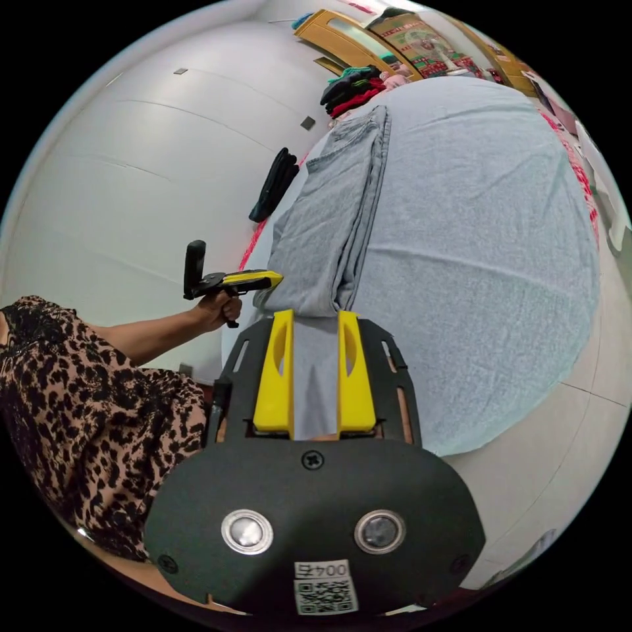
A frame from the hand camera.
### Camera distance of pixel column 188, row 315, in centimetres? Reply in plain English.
Along the camera's viewing axis, pixel column 188, row 315 is 38.6 centimetres out.

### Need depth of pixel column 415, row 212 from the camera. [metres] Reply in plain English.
The depth of pixel column 415, row 212 is 0.190 metres.

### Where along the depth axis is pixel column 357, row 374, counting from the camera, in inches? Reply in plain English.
From the lens, pixel column 357, row 374 is about 3.1 inches away.

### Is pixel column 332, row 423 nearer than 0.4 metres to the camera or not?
yes

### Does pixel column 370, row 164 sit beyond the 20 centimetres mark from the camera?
yes

